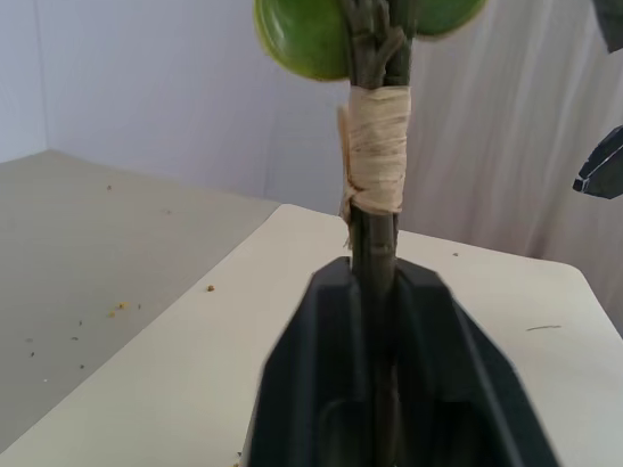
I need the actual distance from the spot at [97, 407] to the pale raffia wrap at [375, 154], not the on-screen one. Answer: 26.6 centimetres
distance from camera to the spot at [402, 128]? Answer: 8.4 centimetres
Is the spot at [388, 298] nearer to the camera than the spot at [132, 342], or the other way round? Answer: The spot at [388, 298]
